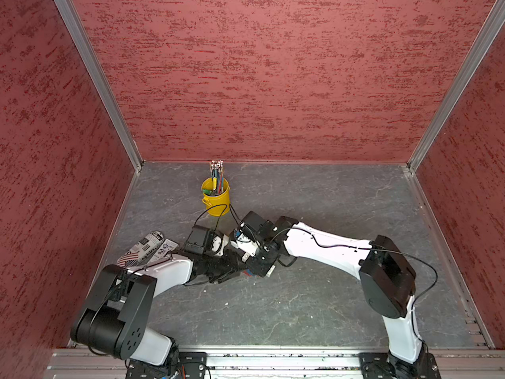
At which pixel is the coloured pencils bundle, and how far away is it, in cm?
(217, 172), 97.7 cm
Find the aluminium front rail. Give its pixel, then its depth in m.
(230, 370), 0.768 m
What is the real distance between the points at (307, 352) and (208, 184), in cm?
61.3
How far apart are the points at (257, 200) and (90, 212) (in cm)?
57.2
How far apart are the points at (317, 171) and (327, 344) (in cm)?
65.3
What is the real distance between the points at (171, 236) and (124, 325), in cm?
57.6
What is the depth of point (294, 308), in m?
0.856
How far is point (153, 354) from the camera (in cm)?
59.7
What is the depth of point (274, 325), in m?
0.827
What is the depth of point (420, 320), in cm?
84.0
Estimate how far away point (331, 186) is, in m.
1.160
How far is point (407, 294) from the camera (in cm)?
52.2
